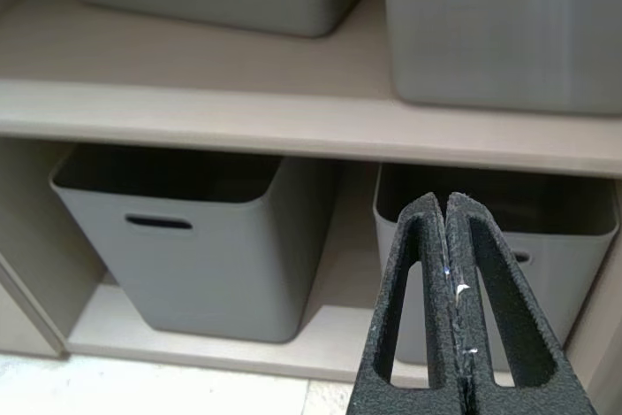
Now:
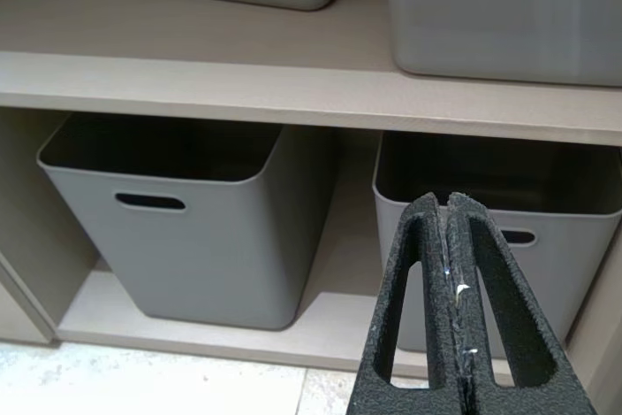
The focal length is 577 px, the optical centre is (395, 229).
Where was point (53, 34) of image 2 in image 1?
[65, 63]
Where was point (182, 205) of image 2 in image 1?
[189, 226]
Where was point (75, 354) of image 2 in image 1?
[84, 366]
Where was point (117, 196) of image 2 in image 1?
[126, 217]
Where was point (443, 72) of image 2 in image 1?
[441, 101]
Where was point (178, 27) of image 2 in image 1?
[185, 55]
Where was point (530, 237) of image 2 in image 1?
[525, 257]
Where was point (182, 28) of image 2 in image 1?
[189, 56]
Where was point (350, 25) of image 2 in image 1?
[351, 52]
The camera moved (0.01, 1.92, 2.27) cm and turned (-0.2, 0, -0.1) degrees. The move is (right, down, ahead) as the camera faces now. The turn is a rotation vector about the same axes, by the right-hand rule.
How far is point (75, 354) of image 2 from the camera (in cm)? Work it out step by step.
Same point in image 1: (84, 366)
Lens distortion: small
With the camera's turn undone = (84, 366) rotated by (0.2, 0, 0.1) degrees = (84, 363)
Disparity in x = 84 - 75 = 9 px, too small to triangulate
Depth: about 84.2 cm
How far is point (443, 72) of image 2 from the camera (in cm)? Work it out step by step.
Same point in image 1: (441, 101)
Lens distortion: small
With the camera's turn undone = (441, 101) rotated by (0.2, 0, 0.1) degrees = (441, 99)
Disparity in y = 99 - 72 = 27 px
Pixels from centre = 99 - 229 = -130 px
Depth = (focal length * move down - pixels from centre * move ahead) / disparity = (577 * 1.92 - (-130) * 2.27) / 27 = (1107.84 - (-295.1)) / 27 = 1402.94 / 27 = 52.0 cm
